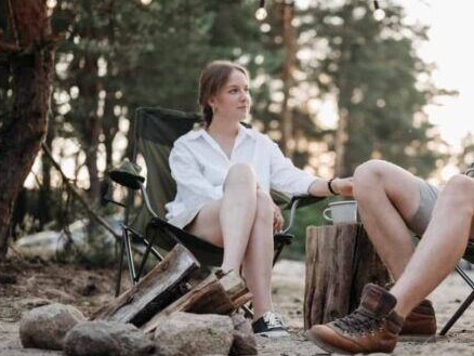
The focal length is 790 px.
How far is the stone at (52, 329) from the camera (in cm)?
250.4
